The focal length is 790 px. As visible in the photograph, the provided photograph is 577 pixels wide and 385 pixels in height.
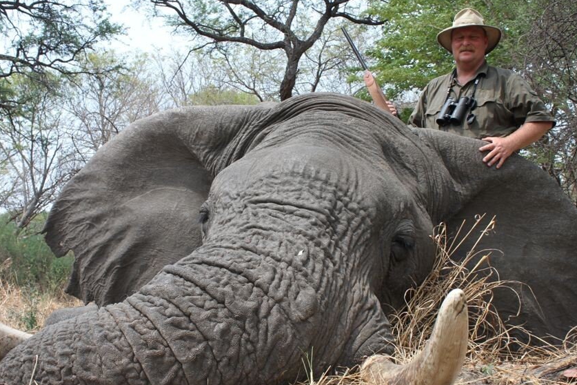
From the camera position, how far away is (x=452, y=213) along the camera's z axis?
15.1 feet

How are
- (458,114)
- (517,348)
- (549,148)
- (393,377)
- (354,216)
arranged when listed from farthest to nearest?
(549,148)
(458,114)
(517,348)
(354,216)
(393,377)

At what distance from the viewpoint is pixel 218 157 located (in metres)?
4.80

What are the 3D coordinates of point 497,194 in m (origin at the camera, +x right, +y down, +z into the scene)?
(1.22, 0.01, 4.68)

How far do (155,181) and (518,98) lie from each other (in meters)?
2.52

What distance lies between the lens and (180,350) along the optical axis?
2.84m

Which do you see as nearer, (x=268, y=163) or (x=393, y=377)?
(x=393, y=377)

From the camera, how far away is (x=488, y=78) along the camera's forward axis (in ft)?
18.8

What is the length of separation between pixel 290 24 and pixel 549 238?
13.7 m

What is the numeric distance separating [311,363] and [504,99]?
3.13 meters

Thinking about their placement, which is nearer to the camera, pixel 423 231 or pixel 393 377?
pixel 393 377

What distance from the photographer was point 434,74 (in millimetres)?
16166

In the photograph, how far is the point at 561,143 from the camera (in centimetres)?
801

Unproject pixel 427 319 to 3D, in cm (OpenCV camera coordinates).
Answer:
(73, 66, 415)

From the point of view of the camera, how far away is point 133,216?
486 centimetres

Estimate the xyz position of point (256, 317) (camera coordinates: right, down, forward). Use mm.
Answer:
(-122, 470, 2989)

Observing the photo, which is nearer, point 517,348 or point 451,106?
point 517,348

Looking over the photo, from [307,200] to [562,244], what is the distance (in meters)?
1.91

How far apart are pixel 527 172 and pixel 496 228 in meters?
0.38

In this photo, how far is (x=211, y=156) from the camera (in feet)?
15.8

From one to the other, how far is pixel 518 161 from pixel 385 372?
6.96 ft

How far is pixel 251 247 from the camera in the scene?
3279mm

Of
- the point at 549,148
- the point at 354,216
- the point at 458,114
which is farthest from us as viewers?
the point at 549,148
